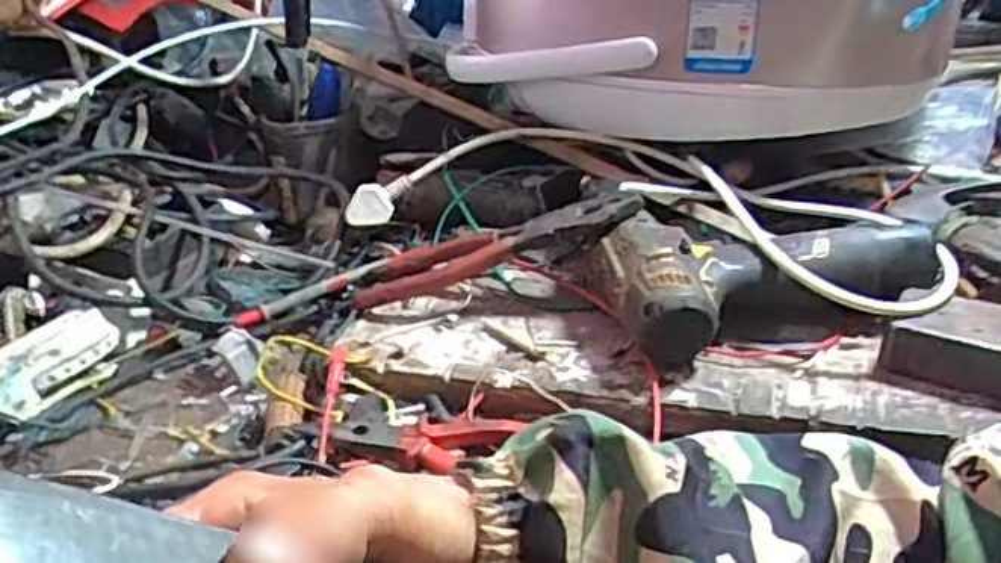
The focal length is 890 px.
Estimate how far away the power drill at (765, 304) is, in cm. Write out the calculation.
Edge pixels: (597, 268), (937, 283)
Real size across the view ≈ 21.0 cm
Size in pixels = sqrt((937 - 597)^2 + (283 - 268)^2) = 340 px
Distance = focal length * real size / size in pixels = 890 * 21.0 / 340 = 55.0 cm
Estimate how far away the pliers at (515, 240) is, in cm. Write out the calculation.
Edge pixels: (357, 290), (643, 205)
Real size across the view ≈ 20.1 cm
Size in pixels = sqrt((643 - 357)^2 + (290 - 205)^2) = 298 px
Distance = focal length * real size / size in pixels = 890 * 20.1 / 298 = 60.0 cm
